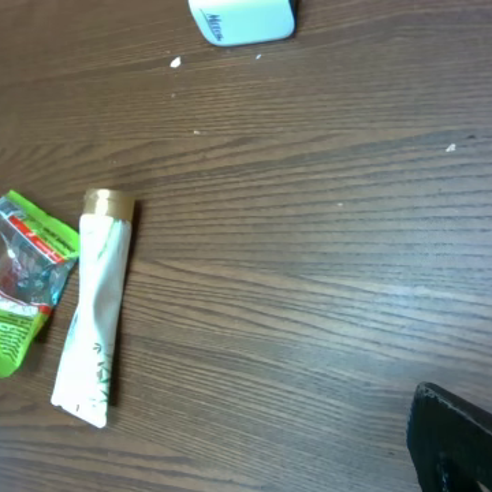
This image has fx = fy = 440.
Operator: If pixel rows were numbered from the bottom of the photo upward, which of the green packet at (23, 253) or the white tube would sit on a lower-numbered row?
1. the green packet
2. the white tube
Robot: 2. the white tube
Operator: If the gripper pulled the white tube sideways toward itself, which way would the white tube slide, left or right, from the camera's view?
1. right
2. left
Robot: 1. right
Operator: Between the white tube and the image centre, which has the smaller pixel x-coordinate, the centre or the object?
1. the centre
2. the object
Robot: 2. the object
